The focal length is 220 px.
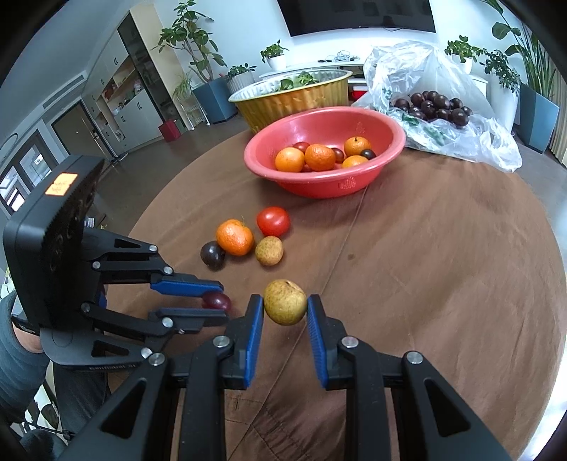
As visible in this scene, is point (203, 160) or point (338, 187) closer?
point (338, 187)

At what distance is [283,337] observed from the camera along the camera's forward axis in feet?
0.524

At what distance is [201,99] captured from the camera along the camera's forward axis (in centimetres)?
194.7

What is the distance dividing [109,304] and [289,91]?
414 mm

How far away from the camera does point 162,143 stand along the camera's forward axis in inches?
105.68

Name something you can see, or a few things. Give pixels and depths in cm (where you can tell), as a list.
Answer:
- gold foil tray (294, 99): 27.8 cm
- clear plastic bag (461, 142)
- red bowl (386, 131): 21.9 cm
- small yellow-brown pear (284, 301): 11.3 cm

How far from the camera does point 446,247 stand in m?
0.162

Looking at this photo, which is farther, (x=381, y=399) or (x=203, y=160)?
(x=203, y=160)

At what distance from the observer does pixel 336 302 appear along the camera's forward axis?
16.6 cm

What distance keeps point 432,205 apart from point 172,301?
0.302 meters

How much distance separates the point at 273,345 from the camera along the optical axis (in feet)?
0.516

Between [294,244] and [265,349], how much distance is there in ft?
0.340

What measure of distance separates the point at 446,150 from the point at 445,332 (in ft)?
0.738

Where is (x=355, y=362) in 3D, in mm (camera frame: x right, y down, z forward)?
(25, 42, 67)

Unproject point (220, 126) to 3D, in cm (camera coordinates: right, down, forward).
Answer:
(-72.5, -134.3, 210.6)

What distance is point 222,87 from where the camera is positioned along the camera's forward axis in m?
1.852

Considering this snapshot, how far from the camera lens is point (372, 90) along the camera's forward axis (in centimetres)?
25.4

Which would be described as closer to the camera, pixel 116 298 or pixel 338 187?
pixel 338 187
